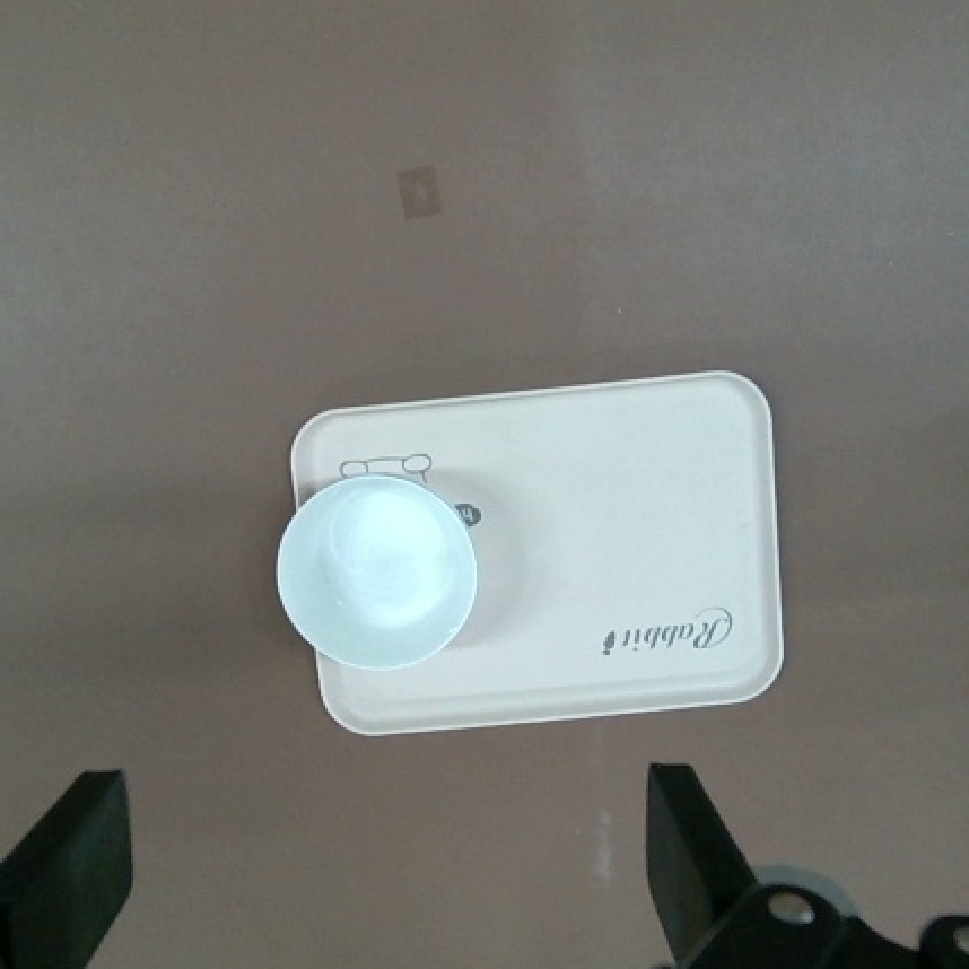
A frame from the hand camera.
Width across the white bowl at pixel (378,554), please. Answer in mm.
Around 118 mm, I'd say.
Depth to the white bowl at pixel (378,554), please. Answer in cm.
I'd estimate 56.0 cm.
